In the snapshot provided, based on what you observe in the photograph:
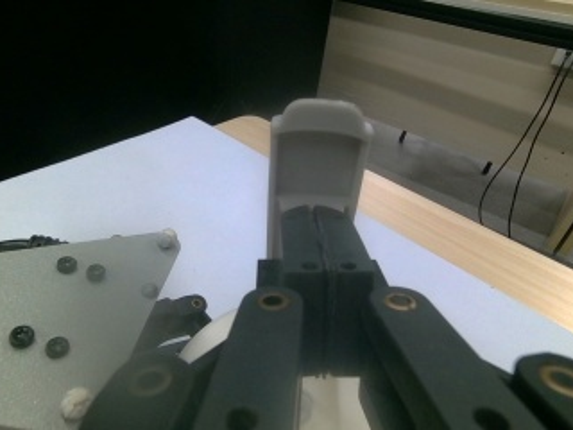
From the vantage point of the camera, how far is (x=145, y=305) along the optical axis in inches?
3.84

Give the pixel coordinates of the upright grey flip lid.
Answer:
(317,153)

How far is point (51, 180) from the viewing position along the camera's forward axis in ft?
1.259

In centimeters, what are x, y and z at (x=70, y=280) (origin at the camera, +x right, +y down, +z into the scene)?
(-5.3, 1.6, 9.4)

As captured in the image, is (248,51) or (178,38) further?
(248,51)

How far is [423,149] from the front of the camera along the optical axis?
1.800 metres

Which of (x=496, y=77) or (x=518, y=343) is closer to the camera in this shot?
(x=518, y=343)

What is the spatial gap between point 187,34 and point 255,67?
0.250 metres

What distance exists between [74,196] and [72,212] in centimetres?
2.6

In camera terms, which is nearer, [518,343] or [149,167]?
[518,343]

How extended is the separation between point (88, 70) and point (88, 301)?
0.731 m

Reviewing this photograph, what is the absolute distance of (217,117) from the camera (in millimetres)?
1003

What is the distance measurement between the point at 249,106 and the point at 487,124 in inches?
30.63

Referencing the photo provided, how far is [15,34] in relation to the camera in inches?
22.86

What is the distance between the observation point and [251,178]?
0.405m

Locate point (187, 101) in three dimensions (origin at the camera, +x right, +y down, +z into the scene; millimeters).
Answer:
(-232, -265, 900)

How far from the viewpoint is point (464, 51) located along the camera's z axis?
47.76 inches

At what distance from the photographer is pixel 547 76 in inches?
44.01
